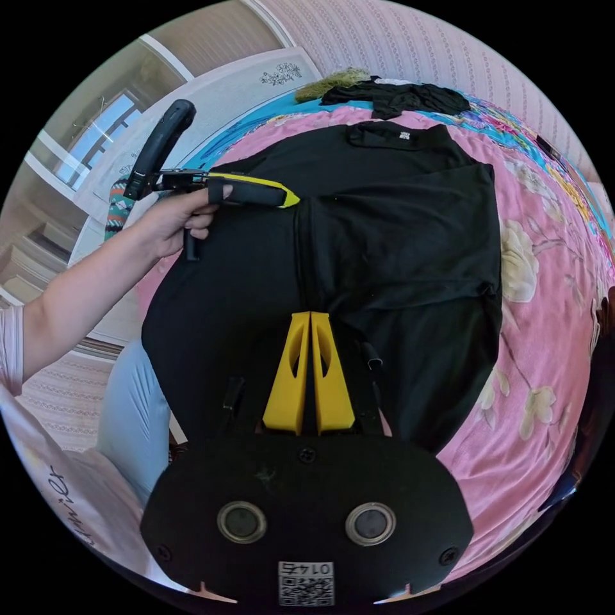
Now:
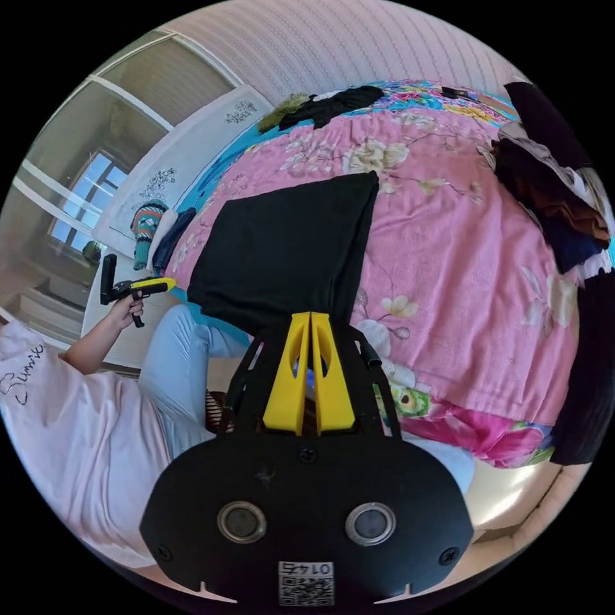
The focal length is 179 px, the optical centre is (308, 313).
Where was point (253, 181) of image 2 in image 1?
hidden
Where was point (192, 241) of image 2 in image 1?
hidden
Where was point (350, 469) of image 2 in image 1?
on the gripper
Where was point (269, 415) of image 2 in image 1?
on the gripper
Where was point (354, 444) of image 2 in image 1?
on the gripper
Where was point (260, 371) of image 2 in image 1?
on the gripper
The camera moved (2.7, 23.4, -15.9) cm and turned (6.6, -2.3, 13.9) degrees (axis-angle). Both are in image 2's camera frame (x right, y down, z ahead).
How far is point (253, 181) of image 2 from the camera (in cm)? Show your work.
Match in image 1: hidden, so can't triangulate
Depth by eye ≈ 46.7 cm
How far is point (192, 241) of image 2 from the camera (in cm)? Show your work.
Match in image 1: hidden, so can't triangulate
Depth by eye ≈ 51.5 cm
